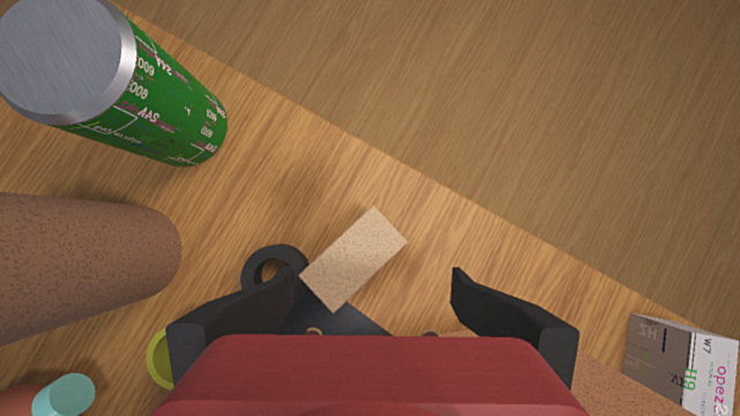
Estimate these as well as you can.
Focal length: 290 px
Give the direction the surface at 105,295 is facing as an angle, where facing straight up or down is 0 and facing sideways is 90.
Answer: ~90°.
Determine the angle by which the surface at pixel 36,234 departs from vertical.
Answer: ~0°.
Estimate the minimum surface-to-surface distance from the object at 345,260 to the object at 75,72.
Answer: ~13 cm.
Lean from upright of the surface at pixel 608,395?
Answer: ~0°.
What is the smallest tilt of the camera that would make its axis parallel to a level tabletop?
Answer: ~86°.
